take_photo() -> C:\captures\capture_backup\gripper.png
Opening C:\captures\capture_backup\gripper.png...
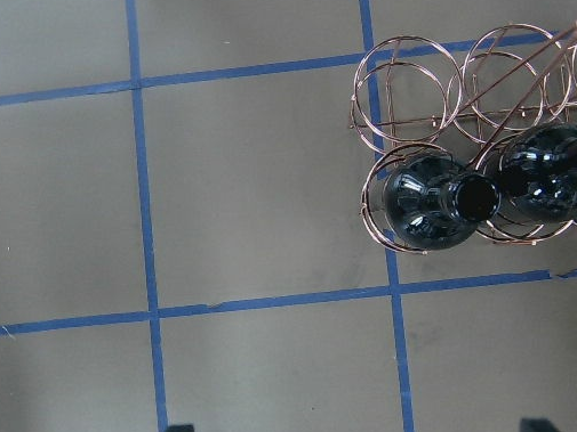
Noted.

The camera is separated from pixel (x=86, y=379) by 54 cm.
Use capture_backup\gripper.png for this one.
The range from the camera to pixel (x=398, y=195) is 37 cm.
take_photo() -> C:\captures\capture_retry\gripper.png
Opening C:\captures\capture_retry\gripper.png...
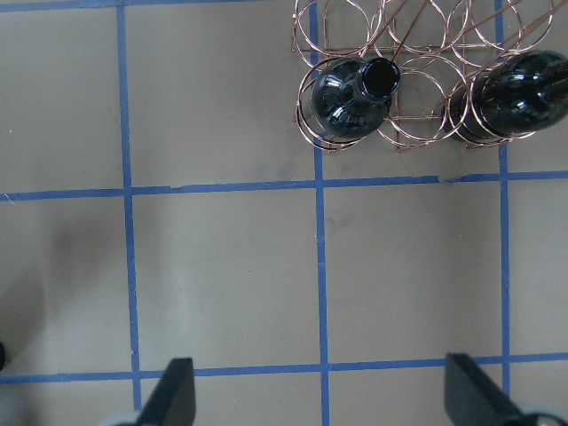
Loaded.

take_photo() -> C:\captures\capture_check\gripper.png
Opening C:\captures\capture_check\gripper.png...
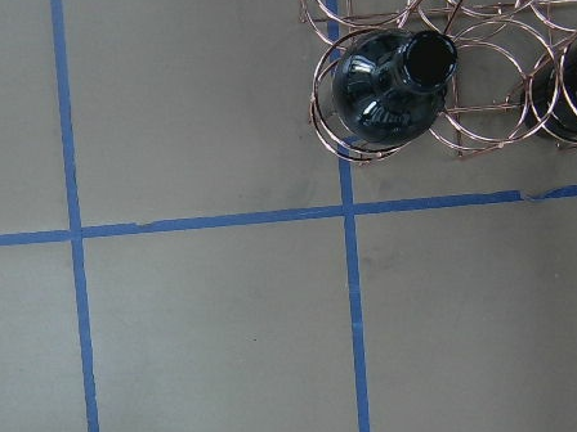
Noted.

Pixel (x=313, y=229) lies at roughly 53 cm from the camera.
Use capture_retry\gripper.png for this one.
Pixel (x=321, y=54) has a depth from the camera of 52 cm.
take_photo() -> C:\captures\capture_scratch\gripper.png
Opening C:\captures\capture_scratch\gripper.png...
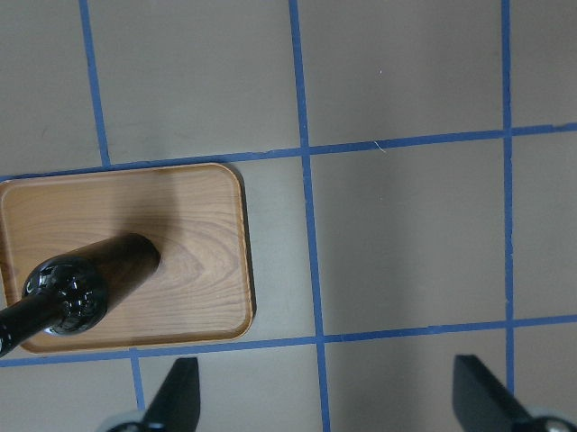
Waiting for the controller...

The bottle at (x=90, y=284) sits 36 cm from the camera.
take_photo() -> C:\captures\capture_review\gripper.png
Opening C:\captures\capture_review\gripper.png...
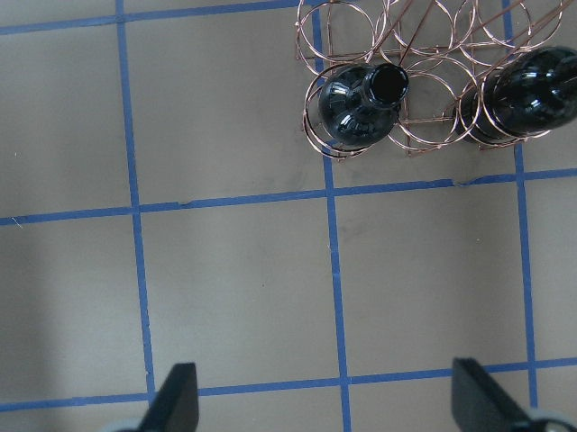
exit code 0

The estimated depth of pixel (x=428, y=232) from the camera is 52 cm.
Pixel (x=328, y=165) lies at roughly 52 cm from the camera.
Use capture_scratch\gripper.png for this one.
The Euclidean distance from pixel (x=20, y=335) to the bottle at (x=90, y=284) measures 8 cm.
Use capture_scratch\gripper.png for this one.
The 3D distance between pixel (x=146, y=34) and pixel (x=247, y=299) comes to 34 cm.
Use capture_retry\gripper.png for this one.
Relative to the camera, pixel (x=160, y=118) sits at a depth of 52 cm.
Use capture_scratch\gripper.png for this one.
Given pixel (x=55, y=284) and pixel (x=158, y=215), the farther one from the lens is pixel (x=158, y=215).
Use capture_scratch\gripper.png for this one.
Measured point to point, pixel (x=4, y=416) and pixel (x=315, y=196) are 50 cm apart.
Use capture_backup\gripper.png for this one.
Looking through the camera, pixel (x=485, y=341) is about 51 cm away.
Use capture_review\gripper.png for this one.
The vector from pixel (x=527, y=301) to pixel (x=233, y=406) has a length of 39 cm.
